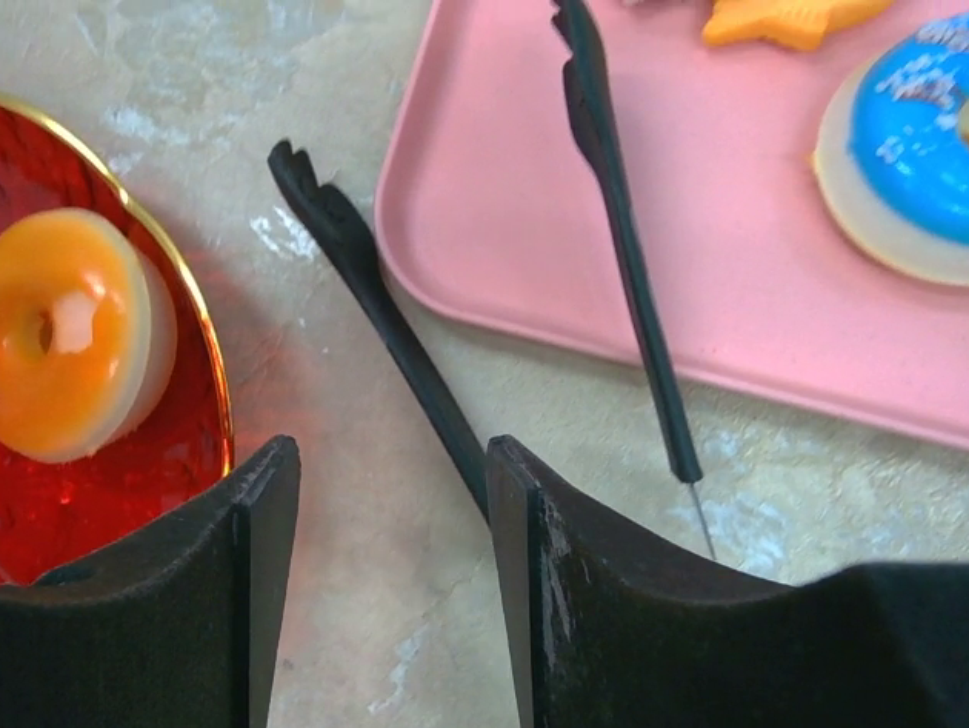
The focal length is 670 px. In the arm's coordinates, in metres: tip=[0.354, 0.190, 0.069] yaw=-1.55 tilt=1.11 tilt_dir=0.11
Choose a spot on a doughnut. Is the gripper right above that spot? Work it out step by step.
Doughnut: pixel (66, 330)
Spot straight below the gripper: (423, 466)
Gap right in the image ≈ -0.086 m
Gap up in the image ≈ 0.033 m
Image right, in the arm's axes = (cos(yaw), sin(yaw)) = (cos(-1.55), sin(-1.55)) = (0.021, -1.000)
Image up, in the arm's axes = (-sin(yaw), cos(yaw)) = (1.000, 0.021)
Move = gap right × image right + gap up × image up = -0.086 × (0.021, -1.000) + 0.033 × (1.000, 0.021) = (0.031, 0.087) m
Target = tip + move = (0.354, 0.190) + (0.031, 0.087) = (0.385, 0.277) m
Length of the move = √(0.031² + 0.087²) = 0.092 m
Lined up (within 0.02 m)? 0.092 ≥ 0.02, so no
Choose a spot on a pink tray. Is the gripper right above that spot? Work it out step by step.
Pink tray: pixel (800, 327)
Spot straight below the gripper: (423, 466)
Gap right in the image ≈ 0.109 m
Gap up in the image ≈ 0.038 m
Image right, in the arm's axes = (cos(yaw), sin(yaw)) = (cos(-1.55), sin(-1.55)) = (0.021, -1.000)
Image up, in the arm's axes = (-sin(yaw), cos(yaw)) = (1.000, 0.021)
Move = gap right × image right + gap up × image up = 0.109 × (0.021, -1.000) + 0.038 × (1.000, 0.021) = (0.040, -0.108) m
Target = tip + move = (0.354, 0.190) + (0.040, -0.108) = (0.394, 0.082) m
Length of the move = √(0.040² + (-0.108)²) = 0.115 m
Lined up (within 0.02 m)? 0.115 ≥ 0.02, so no
